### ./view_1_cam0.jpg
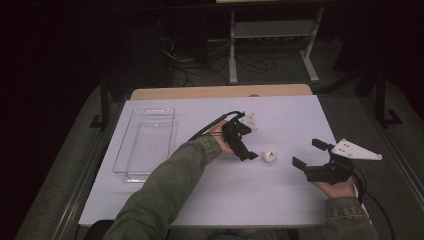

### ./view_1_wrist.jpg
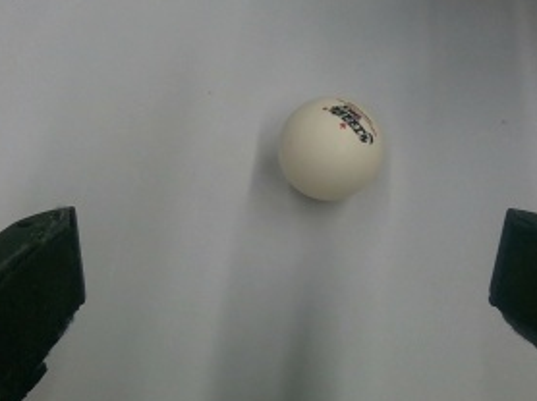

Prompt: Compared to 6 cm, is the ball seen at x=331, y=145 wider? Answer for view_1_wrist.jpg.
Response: No

